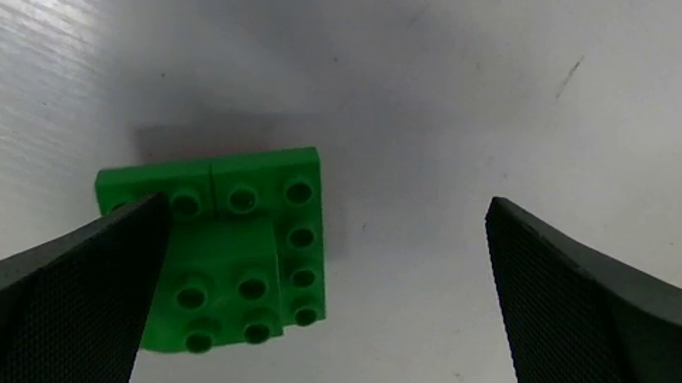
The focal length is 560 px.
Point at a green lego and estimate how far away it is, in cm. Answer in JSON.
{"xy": [244, 265], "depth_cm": 15.2}
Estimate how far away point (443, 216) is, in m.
0.218
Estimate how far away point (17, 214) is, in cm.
18.0
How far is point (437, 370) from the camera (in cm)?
25.9
